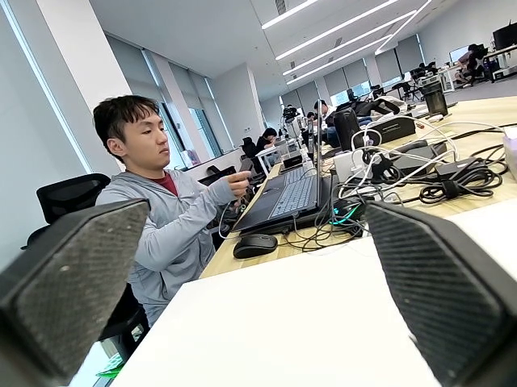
For this image, determine the depth of the mouse at (254,245). Answer in meters. That's 0.59 meters.
From end to end, how long is the mouse at (254,245), in meters? close to 0.11 meters
